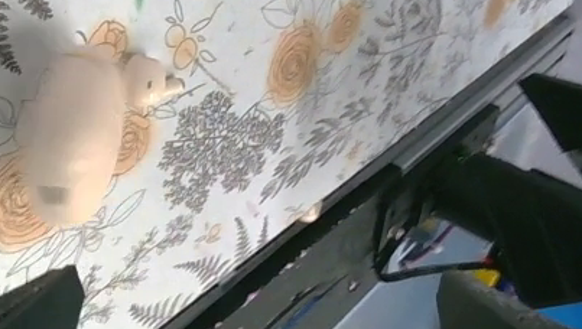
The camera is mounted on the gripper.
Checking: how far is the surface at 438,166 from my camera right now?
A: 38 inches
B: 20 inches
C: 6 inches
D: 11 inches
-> B
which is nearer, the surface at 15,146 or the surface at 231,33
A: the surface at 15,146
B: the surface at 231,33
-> A
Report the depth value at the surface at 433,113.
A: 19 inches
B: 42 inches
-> A
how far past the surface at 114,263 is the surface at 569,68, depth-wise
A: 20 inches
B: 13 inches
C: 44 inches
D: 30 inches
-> A
